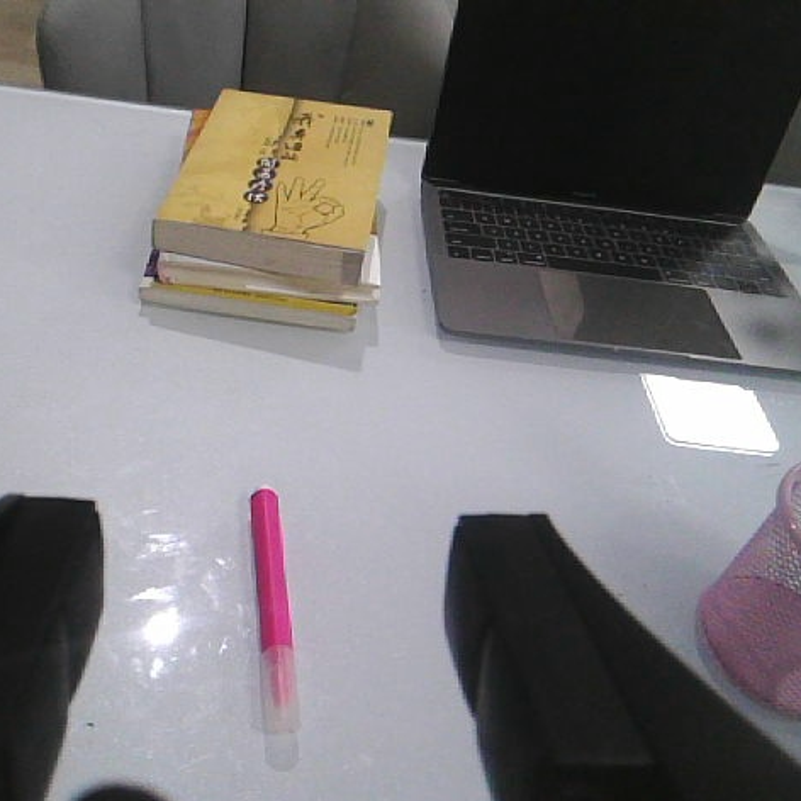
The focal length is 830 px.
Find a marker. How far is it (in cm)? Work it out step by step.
Pixel: (275, 620)
Edges: (263, 487), (282, 732)
Span in pixels = sqrt((282 - 263)^2 + (732 - 487)^2) = 246 px
Physical span: about 12.6 cm
Distance from the camera = focal length * physical span / span in pixels = 830 * 12.6 / 246 = 42.5 cm
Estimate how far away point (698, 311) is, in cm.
64.4
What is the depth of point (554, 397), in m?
0.57
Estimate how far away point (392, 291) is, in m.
0.63
